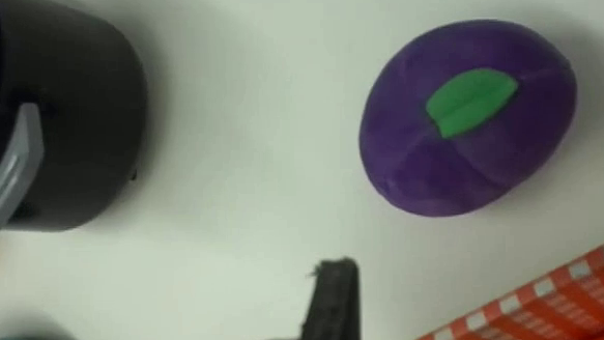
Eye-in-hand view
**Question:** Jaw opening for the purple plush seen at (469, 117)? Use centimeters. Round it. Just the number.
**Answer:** 8

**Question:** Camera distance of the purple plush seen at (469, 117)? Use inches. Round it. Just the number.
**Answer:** 10

